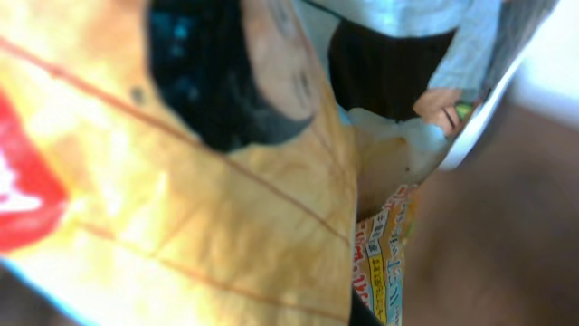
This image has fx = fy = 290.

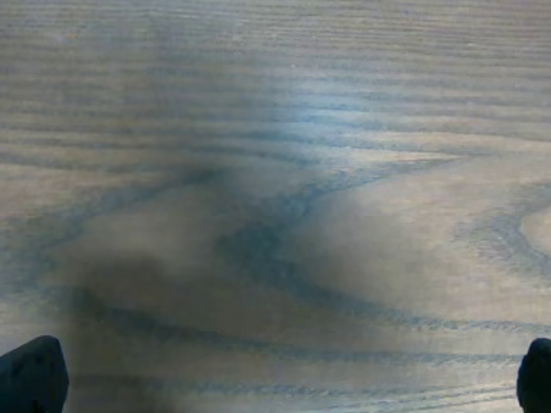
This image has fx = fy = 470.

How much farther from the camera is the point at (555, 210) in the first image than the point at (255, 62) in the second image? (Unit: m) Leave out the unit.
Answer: 0.085
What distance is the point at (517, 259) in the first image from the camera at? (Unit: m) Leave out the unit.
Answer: 0.279
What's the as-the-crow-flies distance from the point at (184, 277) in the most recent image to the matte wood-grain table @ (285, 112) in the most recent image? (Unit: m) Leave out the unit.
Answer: 0.082
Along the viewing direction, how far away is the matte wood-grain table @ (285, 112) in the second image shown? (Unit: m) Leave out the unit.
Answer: 0.204
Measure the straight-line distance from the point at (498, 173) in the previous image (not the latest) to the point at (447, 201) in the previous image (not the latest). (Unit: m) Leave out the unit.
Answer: 0.067
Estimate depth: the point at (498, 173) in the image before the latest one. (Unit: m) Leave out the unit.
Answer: 0.323
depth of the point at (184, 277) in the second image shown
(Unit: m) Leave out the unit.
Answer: 0.178
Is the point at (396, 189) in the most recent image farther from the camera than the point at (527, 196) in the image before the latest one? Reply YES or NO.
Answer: NO
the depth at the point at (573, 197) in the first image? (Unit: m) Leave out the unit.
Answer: 0.299
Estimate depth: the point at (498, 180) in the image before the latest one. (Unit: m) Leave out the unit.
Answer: 0.319
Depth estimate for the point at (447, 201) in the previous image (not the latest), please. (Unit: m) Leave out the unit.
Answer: 0.317
